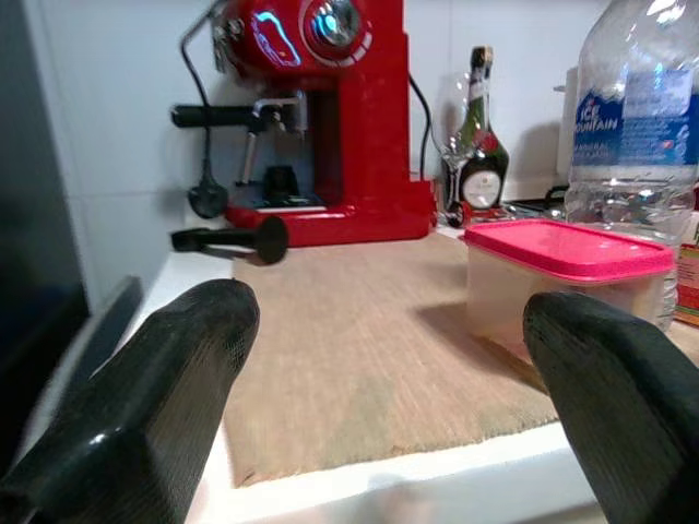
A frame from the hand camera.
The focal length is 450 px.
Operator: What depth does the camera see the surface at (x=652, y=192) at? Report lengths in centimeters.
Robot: about 23.4 centimeters
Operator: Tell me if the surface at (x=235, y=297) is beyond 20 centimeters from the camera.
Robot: nope
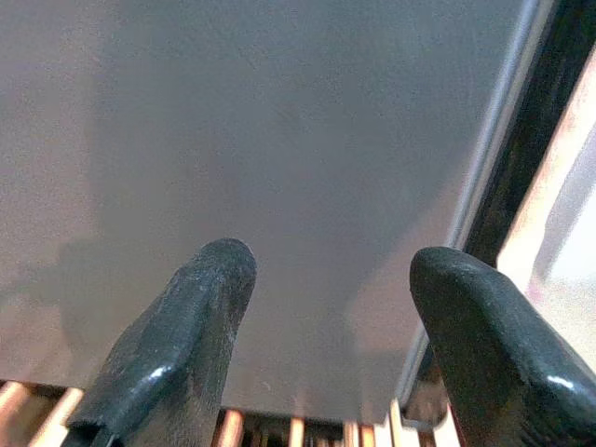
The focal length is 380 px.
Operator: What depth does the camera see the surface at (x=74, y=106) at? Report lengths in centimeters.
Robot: about 15.5 centimeters
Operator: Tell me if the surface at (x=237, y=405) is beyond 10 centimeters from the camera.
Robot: yep
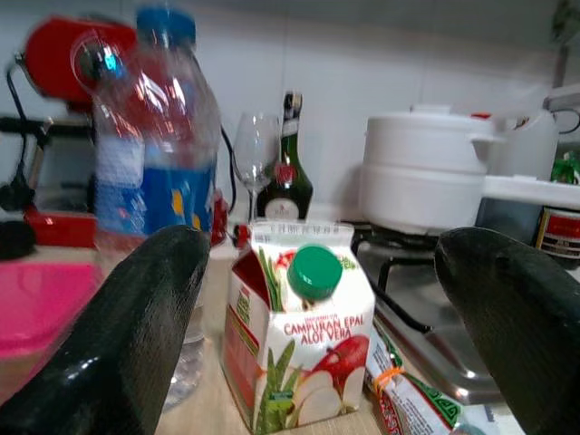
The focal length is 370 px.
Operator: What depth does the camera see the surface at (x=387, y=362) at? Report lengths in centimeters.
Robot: about 21.9 centimeters
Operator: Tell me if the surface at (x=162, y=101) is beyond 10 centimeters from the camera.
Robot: yep
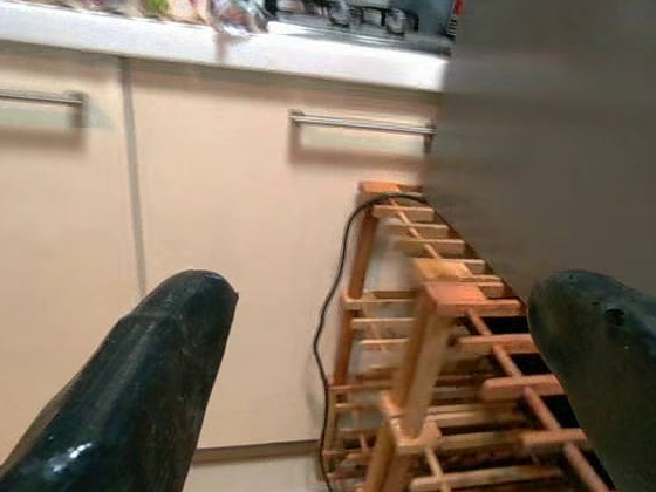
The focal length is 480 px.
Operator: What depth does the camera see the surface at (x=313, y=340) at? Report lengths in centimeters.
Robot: about 74.6 centimeters
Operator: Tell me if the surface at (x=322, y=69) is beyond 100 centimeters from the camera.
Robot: nope
